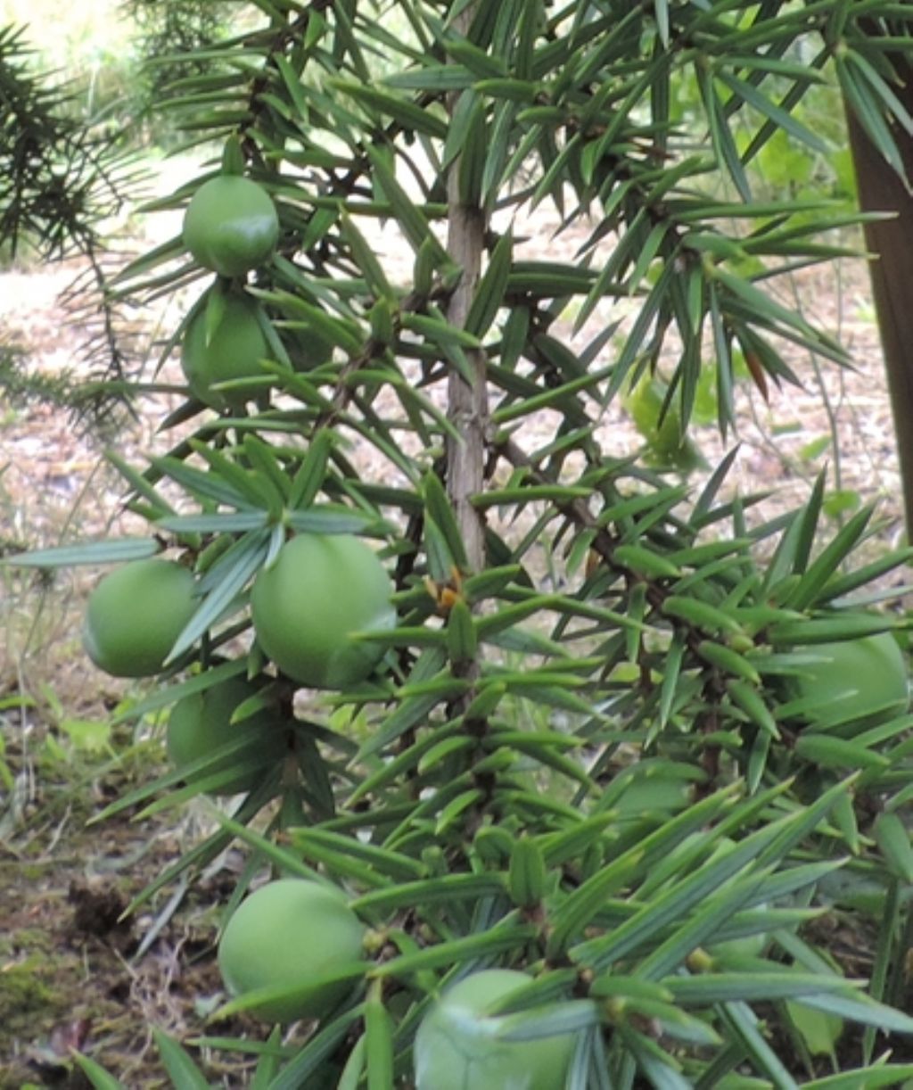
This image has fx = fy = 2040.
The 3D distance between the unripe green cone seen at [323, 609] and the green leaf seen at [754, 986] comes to 0.07m.
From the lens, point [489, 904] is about 0.25m away.
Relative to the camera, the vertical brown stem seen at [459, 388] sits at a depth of 0.30m.
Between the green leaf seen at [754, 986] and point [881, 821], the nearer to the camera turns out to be the green leaf seen at [754, 986].
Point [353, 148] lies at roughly 0.33m from the camera.
